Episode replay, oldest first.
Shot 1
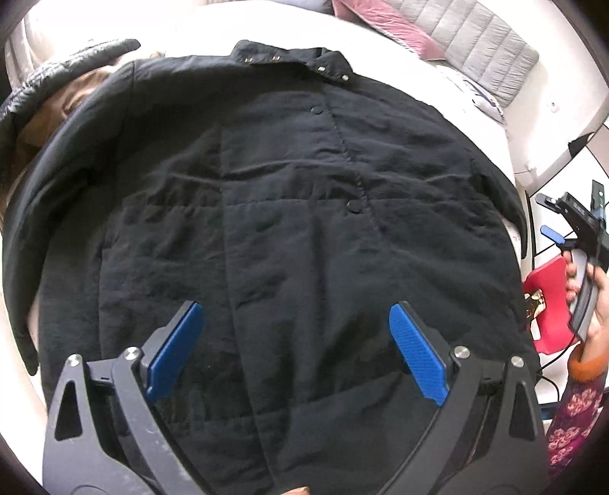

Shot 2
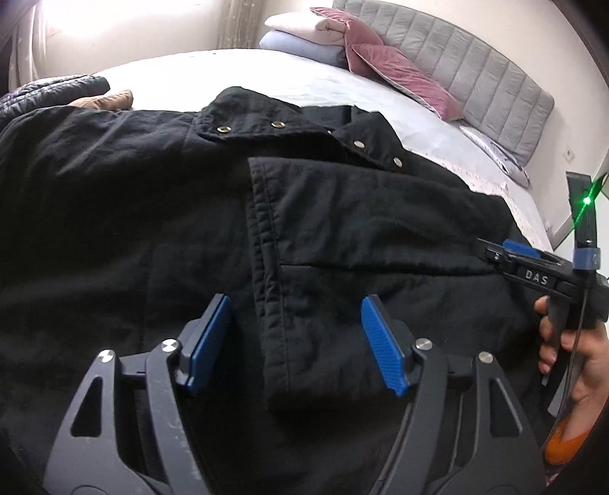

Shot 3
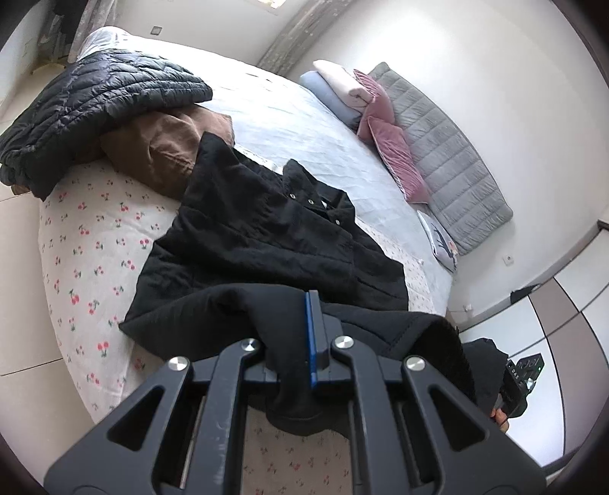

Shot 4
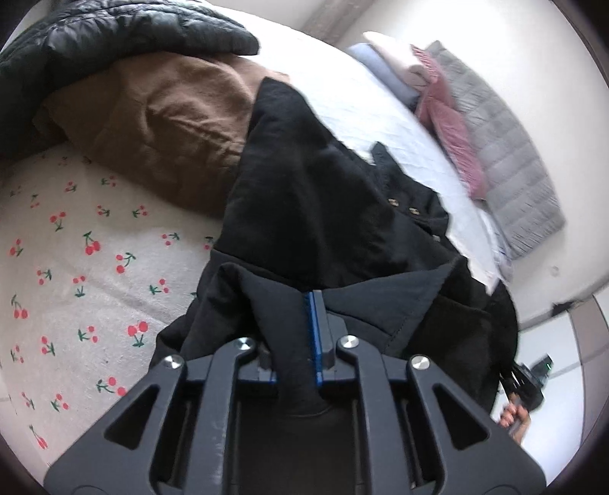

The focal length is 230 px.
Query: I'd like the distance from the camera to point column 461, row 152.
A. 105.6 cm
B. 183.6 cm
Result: A
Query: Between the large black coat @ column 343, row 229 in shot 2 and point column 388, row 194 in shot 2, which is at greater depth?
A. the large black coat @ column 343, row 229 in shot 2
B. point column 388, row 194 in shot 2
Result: B
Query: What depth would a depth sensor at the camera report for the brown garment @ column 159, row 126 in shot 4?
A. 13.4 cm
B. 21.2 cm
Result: A
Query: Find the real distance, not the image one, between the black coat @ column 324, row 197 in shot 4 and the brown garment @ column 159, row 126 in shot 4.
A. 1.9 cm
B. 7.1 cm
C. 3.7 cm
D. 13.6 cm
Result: D
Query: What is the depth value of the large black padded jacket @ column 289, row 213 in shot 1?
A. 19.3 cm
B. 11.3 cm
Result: A
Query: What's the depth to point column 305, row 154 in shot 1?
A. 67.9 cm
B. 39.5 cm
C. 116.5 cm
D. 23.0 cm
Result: D
